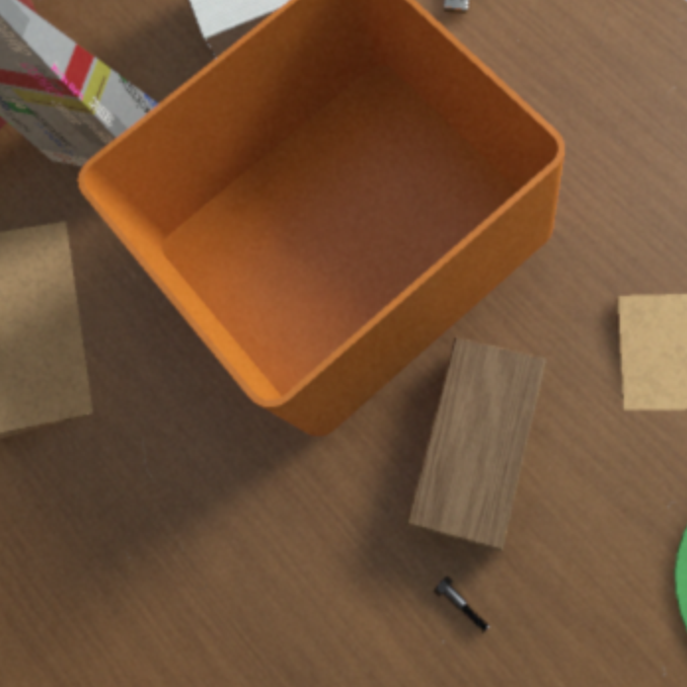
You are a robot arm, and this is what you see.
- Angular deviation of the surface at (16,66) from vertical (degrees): 0°
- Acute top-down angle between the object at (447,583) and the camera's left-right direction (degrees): 45°
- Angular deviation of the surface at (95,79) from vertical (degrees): 0°
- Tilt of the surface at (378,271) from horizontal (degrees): 0°
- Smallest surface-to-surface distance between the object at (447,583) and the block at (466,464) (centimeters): 1.6 cm
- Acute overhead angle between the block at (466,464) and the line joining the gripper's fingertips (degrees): 75°
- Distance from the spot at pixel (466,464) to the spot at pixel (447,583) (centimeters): 5.2 cm
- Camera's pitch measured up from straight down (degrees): 17°
